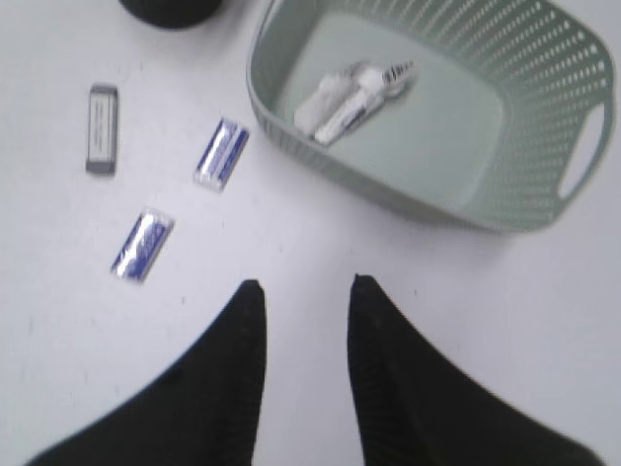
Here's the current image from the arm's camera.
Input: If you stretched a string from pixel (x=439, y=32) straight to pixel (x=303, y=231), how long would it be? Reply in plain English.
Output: As the crow flies, pixel (x=439, y=32) to pixel (x=303, y=231) is 17.2 cm.
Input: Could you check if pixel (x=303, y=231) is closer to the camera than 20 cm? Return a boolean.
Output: False
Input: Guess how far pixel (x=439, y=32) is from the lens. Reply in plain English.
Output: The camera sees pixel (x=439, y=32) at a depth of 34.1 cm.
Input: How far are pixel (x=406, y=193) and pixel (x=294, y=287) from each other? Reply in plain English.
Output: The actual distance between pixel (x=406, y=193) and pixel (x=294, y=287) is close to 12.0 cm.
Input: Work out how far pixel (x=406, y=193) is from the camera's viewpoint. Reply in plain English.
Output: Pixel (x=406, y=193) sits 26.1 cm from the camera.
